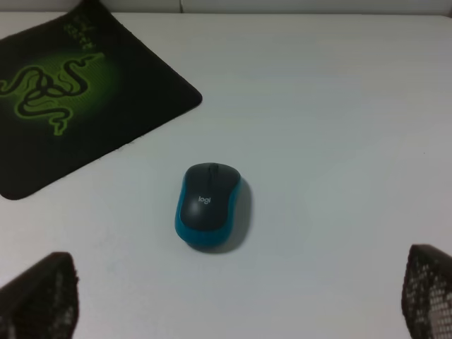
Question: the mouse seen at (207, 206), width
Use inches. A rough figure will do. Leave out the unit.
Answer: 2

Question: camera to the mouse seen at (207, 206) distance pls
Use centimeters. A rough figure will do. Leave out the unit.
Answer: 39

